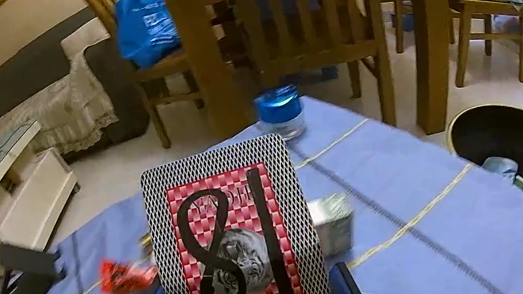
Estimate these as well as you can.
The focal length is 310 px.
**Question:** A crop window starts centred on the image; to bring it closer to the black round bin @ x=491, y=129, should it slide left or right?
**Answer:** right

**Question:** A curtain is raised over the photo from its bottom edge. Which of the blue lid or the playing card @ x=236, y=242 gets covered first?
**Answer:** the playing card

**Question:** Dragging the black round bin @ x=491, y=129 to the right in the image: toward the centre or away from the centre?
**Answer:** away from the centre

